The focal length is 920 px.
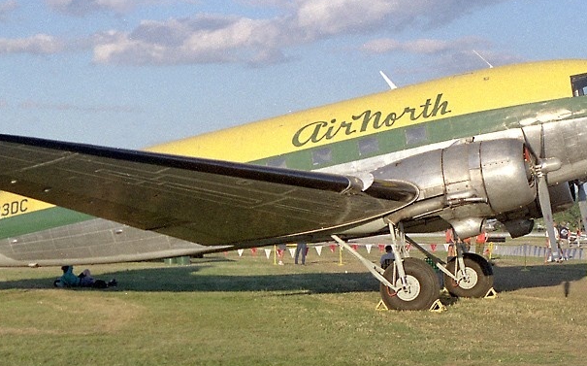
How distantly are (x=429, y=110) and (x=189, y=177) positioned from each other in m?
5.17

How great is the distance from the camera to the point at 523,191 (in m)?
15.7

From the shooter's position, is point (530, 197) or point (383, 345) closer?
point (383, 345)

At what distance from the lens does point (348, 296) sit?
19.7 metres

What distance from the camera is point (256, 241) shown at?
58.6ft

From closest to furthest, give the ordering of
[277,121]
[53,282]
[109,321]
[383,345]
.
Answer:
[383,345], [109,321], [277,121], [53,282]

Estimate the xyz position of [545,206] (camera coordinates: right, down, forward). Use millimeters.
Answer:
(4468, 412, 16552)

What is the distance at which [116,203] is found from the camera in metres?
16.3

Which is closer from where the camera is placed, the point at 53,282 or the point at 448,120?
the point at 448,120

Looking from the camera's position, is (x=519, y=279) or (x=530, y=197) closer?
(x=530, y=197)

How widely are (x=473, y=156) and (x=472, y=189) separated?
575 mm

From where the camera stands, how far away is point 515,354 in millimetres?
11614

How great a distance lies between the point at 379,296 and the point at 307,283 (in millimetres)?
5822

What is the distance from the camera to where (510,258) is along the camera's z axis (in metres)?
45.6

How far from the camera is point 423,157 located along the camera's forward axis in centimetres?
1643

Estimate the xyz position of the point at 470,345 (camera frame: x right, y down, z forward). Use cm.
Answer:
(236, 217, 1247)

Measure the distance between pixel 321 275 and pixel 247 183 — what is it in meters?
15.0

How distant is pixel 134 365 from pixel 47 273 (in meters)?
19.8

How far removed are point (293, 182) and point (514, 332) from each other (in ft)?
13.4

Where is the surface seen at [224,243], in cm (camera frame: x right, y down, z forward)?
(-137, 119, 1810)

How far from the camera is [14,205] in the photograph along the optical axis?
65.7ft

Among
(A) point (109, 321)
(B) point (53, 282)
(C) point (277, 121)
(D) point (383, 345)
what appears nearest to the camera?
(D) point (383, 345)

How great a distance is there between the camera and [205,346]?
12.5 meters
